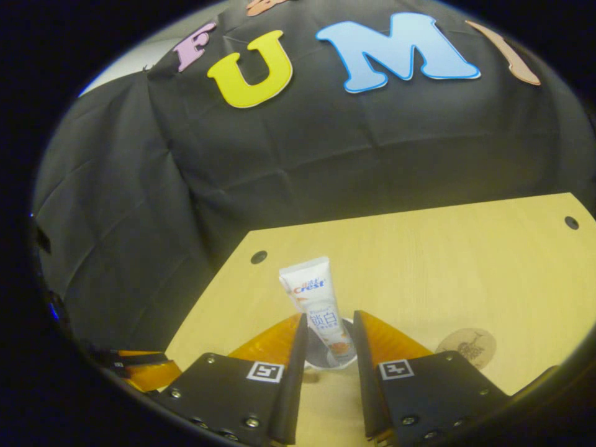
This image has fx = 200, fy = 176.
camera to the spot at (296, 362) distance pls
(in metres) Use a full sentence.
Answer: Along the camera's viewing axis, the spot at (296, 362) is 0.077 m out.
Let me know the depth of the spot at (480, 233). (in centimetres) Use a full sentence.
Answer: The camera is separated from the spot at (480, 233) by 28.6 cm.
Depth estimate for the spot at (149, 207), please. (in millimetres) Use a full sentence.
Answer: From the lens, the spot at (149, 207) is about 840 mm away.
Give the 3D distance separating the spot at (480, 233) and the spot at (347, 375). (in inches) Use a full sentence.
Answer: The estimated distance from the spot at (347, 375) to the spot at (480, 233) is 15.1 in.
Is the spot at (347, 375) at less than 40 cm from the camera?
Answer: yes
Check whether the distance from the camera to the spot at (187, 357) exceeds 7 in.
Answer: yes
